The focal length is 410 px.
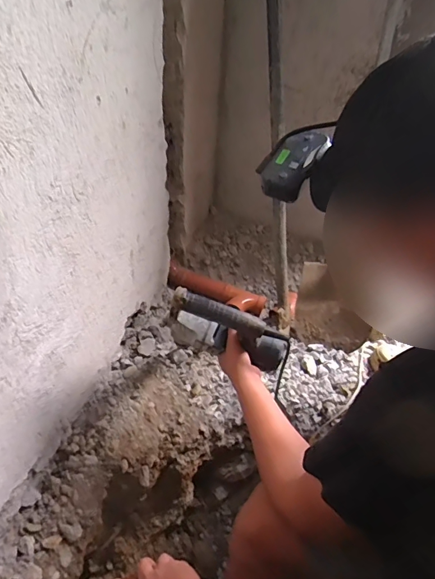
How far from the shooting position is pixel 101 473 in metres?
0.862

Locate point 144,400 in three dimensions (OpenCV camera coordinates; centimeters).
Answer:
(-17.6, 26.8, 98.9)

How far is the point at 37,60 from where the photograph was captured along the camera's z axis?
1.771 ft

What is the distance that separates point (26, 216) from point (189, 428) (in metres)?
0.590

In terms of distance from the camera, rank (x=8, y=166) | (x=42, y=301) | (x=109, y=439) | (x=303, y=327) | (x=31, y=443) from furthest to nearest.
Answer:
(x=303, y=327)
(x=109, y=439)
(x=31, y=443)
(x=42, y=301)
(x=8, y=166)

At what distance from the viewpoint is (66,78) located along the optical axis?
0.601 m

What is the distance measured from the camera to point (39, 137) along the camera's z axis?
1.903 feet

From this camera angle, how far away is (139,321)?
3.651 feet

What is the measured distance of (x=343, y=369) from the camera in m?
1.037

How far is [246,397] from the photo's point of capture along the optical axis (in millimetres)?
703

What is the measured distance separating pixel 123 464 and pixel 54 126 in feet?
2.214

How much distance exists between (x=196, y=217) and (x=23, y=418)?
778mm

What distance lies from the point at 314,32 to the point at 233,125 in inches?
13.21

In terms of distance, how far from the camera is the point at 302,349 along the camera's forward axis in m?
1.109

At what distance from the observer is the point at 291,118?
3.763 ft

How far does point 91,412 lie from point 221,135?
0.910 metres

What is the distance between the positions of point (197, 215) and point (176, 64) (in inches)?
17.84

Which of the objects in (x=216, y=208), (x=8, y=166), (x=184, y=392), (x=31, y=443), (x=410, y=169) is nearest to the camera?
(x=410, y=169)

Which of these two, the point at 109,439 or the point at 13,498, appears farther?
the point at 109,439

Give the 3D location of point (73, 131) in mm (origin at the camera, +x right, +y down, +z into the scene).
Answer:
(-226, -249, 646)

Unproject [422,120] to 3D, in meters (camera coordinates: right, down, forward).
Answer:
(0.182, -0.150, 0.364)

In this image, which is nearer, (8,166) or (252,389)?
(8,166)
